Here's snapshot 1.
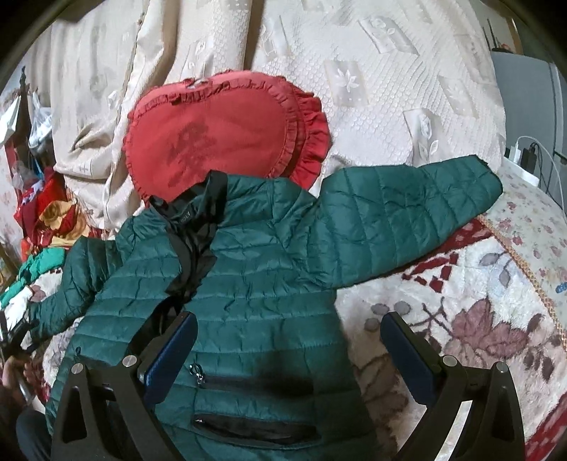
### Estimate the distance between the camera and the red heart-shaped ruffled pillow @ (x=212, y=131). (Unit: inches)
13 inches

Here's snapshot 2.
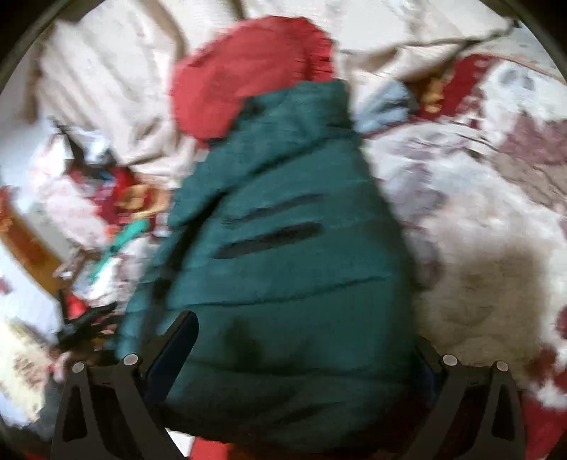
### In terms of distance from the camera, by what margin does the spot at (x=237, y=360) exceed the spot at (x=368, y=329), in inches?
1 inch

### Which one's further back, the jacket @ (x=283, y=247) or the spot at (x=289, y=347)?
the jacket @ (x=283, y=247)

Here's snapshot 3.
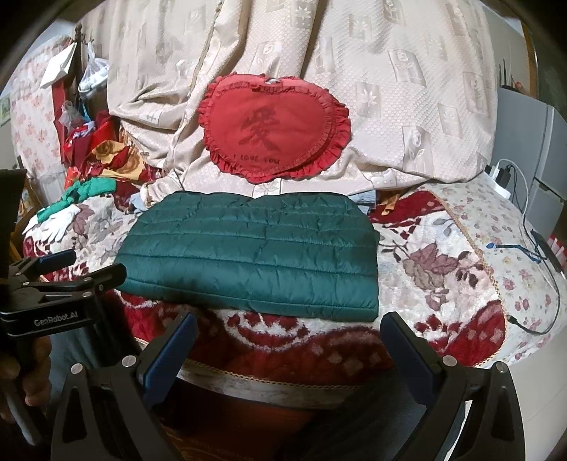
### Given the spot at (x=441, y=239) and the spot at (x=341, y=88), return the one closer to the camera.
the spot at (x=441, y=239)

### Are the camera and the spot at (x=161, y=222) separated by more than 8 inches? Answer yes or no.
yes

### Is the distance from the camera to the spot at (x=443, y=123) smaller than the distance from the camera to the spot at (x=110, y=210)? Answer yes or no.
yes

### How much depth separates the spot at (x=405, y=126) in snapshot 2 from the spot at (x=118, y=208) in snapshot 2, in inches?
21 inches

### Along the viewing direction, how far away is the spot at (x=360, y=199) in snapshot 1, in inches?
12 inches

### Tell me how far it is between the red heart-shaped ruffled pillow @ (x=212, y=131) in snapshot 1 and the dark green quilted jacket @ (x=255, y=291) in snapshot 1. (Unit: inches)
11 inches

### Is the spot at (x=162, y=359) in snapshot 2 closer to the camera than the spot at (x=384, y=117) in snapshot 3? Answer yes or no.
yes

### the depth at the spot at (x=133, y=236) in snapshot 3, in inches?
14 inches

